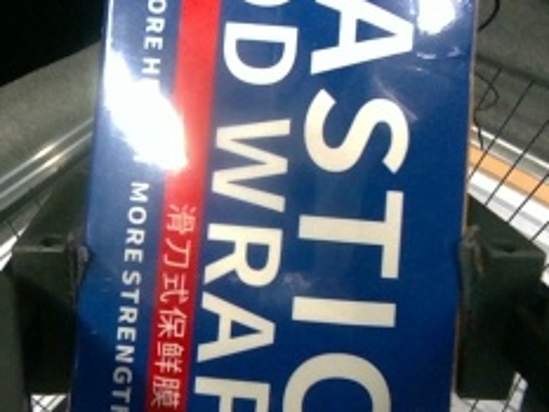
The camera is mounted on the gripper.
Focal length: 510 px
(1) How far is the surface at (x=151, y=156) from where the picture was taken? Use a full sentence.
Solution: The distance from the camera to the surface at (x=151, y=156) comes out to 67 mm.
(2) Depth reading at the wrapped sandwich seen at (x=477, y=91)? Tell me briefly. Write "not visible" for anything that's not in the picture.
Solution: not visible
